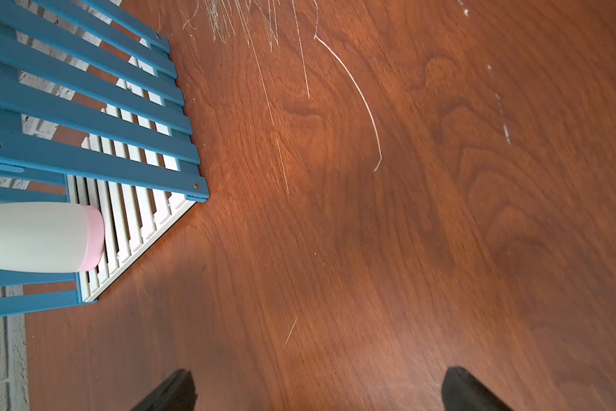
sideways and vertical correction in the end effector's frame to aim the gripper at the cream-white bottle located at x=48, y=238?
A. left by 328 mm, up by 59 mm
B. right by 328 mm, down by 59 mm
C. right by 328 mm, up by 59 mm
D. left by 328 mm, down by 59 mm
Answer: D. left by 328 mm, down by 59 mm
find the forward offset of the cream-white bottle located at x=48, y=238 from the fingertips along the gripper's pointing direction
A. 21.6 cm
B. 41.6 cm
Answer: A. 21.6 cm
